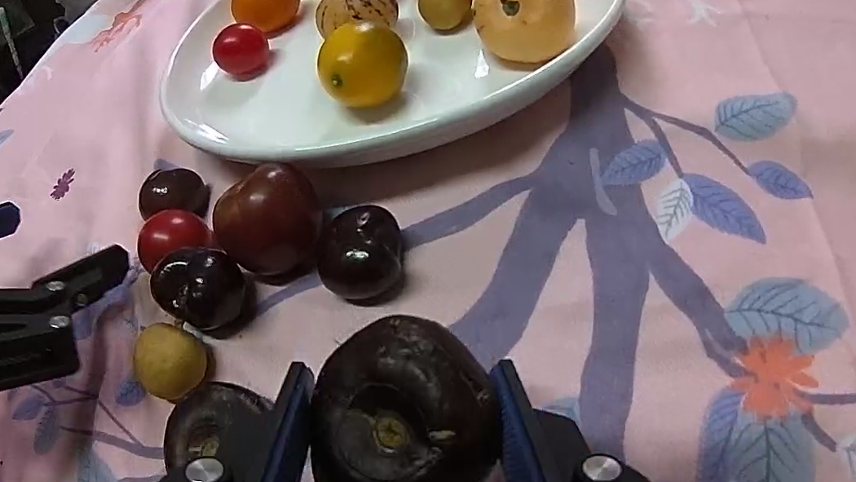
Of the red tomato located at (241,48) and the white plate, the more distant from the viewpoint is the red tomato.
